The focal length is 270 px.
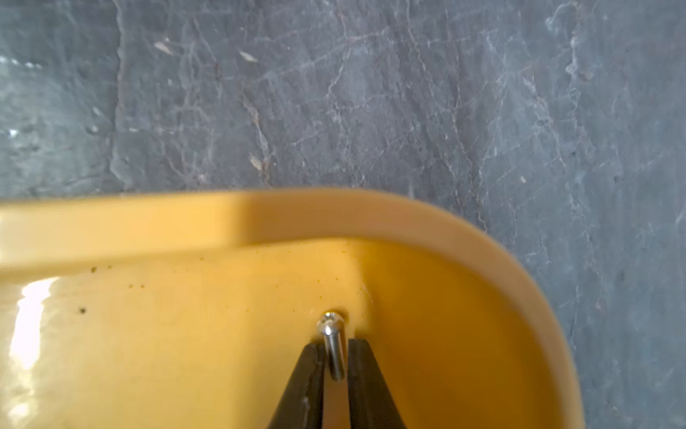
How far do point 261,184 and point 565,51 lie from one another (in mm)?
167

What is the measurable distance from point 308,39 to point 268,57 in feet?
0.053

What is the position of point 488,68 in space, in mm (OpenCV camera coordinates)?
(67, -62, 124)

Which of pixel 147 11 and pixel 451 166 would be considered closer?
pixel 147 11

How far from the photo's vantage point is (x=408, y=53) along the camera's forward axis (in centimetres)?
10.9

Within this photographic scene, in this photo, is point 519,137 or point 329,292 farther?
point 519,137

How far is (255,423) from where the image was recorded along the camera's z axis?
9.3 cm

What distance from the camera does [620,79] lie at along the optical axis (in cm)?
15.8

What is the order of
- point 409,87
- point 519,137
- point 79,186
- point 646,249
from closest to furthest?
point 79,186 → point 409,87 → point 519,137 → point 646,249

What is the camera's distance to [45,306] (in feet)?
0.234

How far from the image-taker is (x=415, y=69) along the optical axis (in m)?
0.111

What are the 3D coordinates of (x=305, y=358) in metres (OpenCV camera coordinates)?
(-0.011, 0.039, 0.079)

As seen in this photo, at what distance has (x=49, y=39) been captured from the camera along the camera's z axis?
2.77 inches

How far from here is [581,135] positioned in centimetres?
14.9

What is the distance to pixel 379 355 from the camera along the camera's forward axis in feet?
0.354

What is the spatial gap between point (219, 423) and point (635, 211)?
244mm

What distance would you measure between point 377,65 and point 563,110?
0.358 feet

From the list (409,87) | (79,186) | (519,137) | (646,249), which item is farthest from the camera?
(646,249)

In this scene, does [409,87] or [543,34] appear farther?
[543,34]

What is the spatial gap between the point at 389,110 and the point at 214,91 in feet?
0.210

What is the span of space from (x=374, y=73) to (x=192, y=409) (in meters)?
0.127

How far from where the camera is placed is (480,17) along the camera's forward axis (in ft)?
0.397

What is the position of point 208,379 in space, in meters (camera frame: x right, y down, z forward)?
(-0.044, 0.050, 0.087)
